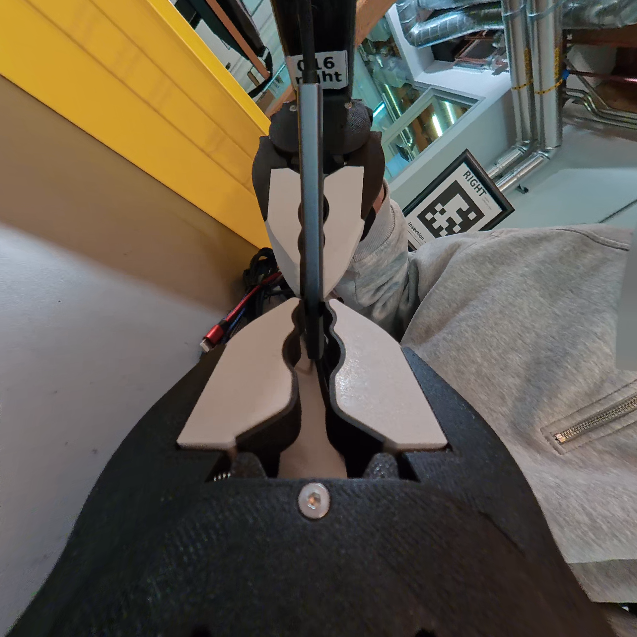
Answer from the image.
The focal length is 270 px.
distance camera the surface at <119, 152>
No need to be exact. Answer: approximately 9 inches
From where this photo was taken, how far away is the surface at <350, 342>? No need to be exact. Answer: approximately 4 inches
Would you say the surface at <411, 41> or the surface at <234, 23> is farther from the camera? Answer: the surface at <411, 41>
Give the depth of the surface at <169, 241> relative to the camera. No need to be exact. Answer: approximately 8 inches
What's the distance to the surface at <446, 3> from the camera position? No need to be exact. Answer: approximately 100 inches
